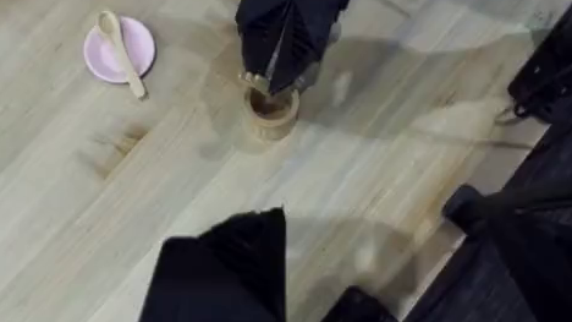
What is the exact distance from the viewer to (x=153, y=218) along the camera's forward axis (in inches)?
19.34

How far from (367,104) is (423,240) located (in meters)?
0.170

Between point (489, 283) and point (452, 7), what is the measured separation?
987 mm

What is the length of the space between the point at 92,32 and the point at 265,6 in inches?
9.06

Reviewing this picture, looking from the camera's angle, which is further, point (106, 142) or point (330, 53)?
point (330, 53)

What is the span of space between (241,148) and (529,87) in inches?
13.30

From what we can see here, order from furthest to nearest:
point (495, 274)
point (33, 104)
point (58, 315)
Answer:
point (495, 274) > point (33, 104) > point (58, 315)

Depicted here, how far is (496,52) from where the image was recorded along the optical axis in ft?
1.812

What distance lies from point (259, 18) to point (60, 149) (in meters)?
0.271

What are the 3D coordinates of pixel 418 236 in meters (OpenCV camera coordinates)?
(0.151, 0.087, 0.504)

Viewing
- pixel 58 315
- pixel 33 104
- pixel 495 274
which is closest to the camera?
pixel 58 315

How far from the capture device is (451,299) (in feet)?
4.165

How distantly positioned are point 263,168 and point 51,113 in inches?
9.73

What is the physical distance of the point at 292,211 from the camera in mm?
501

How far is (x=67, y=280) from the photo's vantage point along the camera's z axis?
0.473m

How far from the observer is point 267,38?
420 mm

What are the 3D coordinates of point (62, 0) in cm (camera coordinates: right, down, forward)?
(-26.2, -18.8, 53.5)

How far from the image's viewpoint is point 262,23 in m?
0.418

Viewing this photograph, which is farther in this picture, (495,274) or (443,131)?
(495,274)

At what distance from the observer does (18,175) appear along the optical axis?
1.616 ft

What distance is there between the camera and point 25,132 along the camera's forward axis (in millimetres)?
502

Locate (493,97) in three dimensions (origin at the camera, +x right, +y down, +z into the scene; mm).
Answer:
(249, -76, 541)

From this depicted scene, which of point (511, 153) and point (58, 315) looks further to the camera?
point (511, 153)
